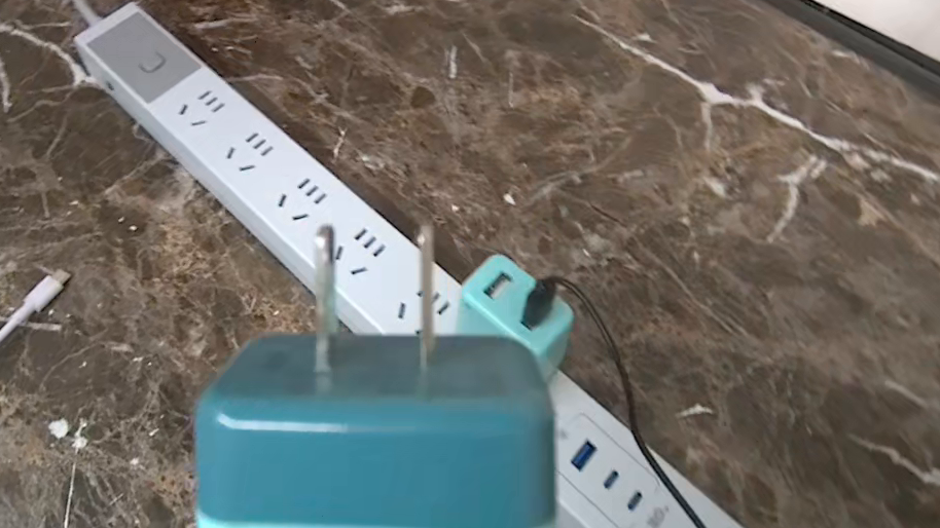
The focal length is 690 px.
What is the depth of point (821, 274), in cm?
35.9
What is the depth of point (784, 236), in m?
0.371
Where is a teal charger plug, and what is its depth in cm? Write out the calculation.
Pixel: (501, 287)
Edge pixels: (463, 284), (569, 338)
Size in the image = √((569 - 463)² + (338 - 284)²) = 119 px
Actual size ≈ 4.4 cm
Depth = focal length · actual size / size in the image = 690 · 4.4 / 119 = 25.5 cm
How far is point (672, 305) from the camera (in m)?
0.351
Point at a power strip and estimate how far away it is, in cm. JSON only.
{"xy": [248, 162], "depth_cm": 36.2}
